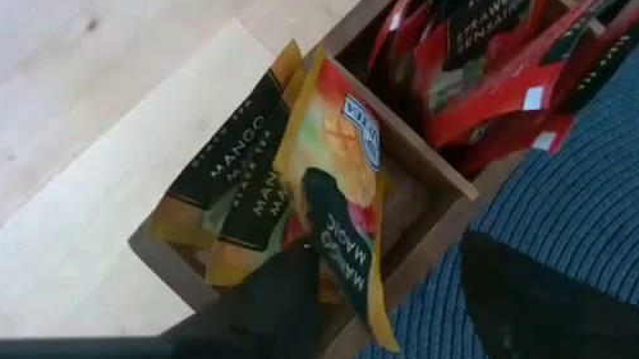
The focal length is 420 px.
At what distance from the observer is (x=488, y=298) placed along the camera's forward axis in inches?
3.34

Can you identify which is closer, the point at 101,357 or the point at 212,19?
the point at 101,357

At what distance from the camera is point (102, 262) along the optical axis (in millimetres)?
176

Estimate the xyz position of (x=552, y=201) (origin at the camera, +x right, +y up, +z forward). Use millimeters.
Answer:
(107, -10, 183)

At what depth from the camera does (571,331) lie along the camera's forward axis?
2.26 inches

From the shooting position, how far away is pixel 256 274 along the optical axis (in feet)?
0.267

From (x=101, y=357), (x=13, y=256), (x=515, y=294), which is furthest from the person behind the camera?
(x=13, y=256)

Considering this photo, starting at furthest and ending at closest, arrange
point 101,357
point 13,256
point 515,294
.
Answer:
point 13,256, point 515,294, point 101,357

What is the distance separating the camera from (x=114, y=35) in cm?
18.5

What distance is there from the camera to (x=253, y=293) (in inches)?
2.85

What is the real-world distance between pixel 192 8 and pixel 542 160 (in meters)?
0.174

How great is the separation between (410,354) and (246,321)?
0.441ft

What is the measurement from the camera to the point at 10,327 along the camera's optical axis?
17.3 cm

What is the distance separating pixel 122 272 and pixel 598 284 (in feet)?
0.685

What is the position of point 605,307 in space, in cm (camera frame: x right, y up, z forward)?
(4.4, -2.0, 6.1)

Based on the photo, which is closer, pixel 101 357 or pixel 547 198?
pixel 101 357

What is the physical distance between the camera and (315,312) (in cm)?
9.5

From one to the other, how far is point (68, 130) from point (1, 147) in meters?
0.027

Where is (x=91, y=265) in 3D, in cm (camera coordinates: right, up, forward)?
(-9.3, -3.5, 17.6)

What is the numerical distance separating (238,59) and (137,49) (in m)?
0.044

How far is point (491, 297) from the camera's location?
83mm
